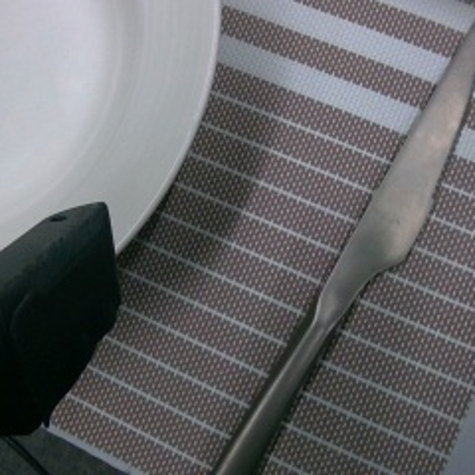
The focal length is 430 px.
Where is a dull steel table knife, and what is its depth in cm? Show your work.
Pixel: (382, 228)
Endpoints: (346, 246), (387, 270)
Size in the image = √((387 - 346)² + (270 - 246)²) = 48 px
Real size ≈ 1.7 cm
Distance = focal length × real size / size in the image = 430 × 1.7 / 48 = 15.2 cm
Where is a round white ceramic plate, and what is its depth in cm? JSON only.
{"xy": [6, 109], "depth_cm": 17.2}
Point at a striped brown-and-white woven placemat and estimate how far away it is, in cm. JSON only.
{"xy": [254, 297], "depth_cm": 16.2}
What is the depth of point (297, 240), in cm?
16.2
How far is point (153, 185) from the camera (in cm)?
13.8
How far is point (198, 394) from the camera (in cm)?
16.0
